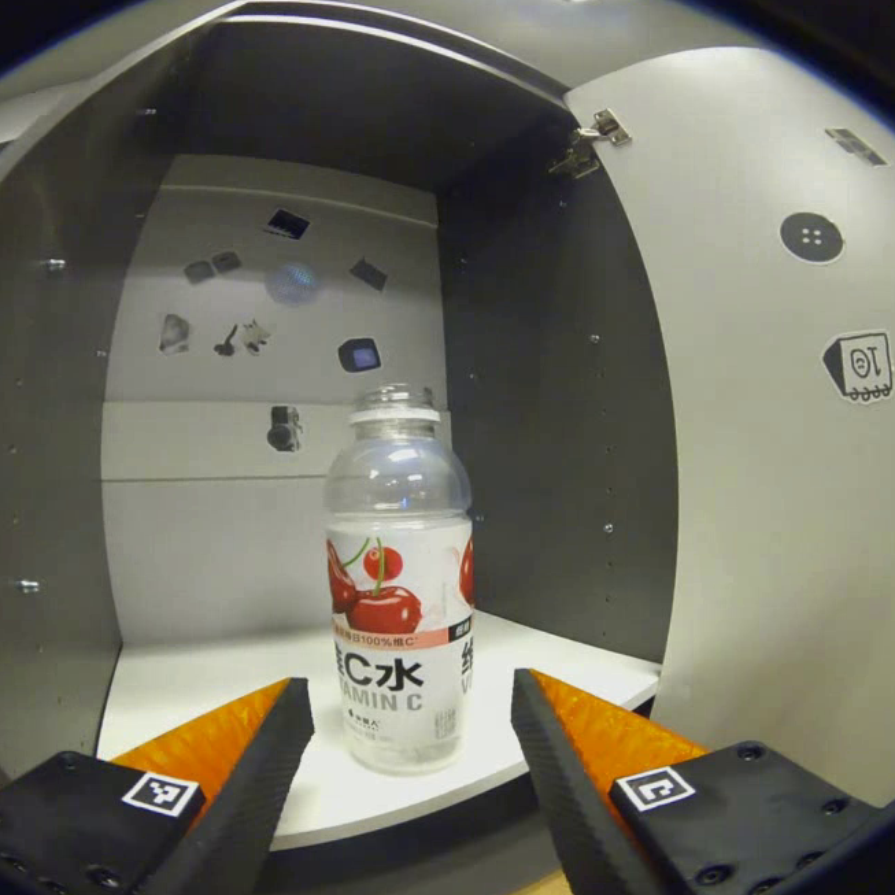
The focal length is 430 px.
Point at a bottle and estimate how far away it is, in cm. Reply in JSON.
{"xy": [399, 547], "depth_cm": 16.2}
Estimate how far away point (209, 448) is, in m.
0.354
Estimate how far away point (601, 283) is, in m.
0.290
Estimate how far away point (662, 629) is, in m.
0.249
